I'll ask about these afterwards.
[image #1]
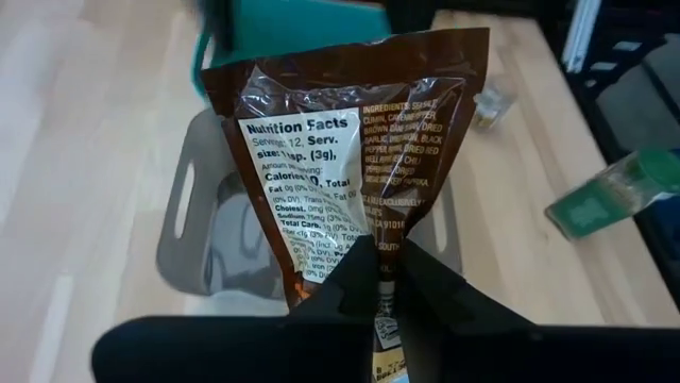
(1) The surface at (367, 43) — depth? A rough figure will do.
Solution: Around 93 millimeters
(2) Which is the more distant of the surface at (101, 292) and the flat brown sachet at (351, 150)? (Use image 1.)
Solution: The surface at (101, 292)
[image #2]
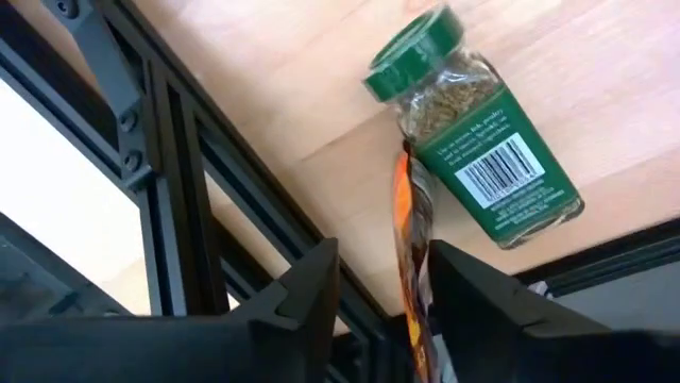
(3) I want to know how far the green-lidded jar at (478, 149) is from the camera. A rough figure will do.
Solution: Around 144 millimeters
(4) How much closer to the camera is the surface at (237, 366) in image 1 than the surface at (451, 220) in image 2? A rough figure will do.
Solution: 180 millimeters
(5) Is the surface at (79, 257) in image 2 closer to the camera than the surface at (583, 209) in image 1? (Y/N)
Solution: Y
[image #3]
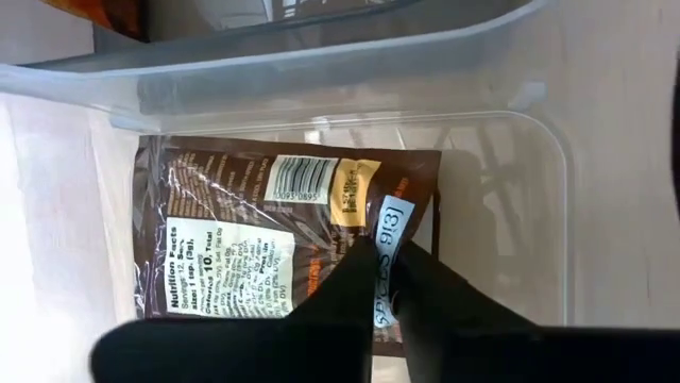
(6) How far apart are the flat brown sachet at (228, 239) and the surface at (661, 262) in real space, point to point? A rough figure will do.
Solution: Around 142 millimeters
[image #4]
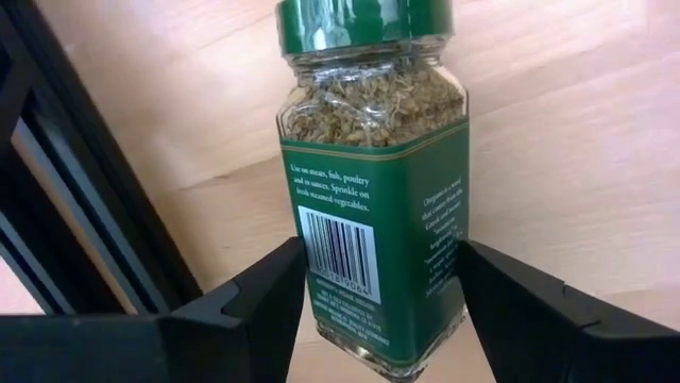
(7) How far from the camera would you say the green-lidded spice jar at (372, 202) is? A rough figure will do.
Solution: Around 81 millimeters
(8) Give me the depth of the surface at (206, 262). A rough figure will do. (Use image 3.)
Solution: Around 127 millimeters
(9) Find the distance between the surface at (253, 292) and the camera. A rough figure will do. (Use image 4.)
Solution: Around 69 millimeters
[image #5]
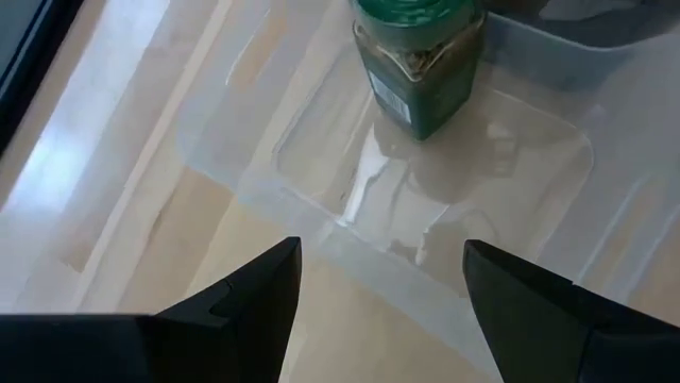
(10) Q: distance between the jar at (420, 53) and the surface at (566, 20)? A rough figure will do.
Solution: Around 78 millimeters
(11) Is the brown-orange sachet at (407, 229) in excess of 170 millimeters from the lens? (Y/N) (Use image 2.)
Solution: N
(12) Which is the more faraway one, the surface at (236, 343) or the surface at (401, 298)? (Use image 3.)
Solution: The surface at (401, 298)
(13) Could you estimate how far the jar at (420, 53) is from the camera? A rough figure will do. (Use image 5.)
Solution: Around 130 millimeters
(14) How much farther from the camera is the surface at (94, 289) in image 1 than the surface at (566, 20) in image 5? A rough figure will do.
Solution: 112 millimeters
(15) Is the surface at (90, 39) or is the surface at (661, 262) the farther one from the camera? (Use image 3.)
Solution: The surface at (90, 39)
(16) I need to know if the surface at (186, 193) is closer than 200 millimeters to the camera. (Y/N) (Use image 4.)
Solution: Y
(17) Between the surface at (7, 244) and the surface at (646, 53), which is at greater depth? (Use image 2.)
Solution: The surface at (7, 244)
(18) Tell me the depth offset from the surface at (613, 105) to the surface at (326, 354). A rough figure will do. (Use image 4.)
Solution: Around 67 millimeters
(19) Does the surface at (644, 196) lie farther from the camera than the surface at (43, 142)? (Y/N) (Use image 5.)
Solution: N
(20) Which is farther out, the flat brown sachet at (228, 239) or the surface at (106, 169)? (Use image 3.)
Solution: The surface at (106, 169)
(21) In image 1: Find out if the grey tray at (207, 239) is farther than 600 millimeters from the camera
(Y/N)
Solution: N
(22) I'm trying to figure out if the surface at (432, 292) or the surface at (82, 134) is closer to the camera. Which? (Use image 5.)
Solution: The surface at (432, 292)
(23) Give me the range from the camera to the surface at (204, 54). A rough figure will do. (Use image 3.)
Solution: Around 135 millimeters
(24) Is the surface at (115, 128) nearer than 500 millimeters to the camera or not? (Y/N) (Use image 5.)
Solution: Y
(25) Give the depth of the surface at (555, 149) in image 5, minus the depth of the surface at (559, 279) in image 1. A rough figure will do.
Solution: -137 millimeters
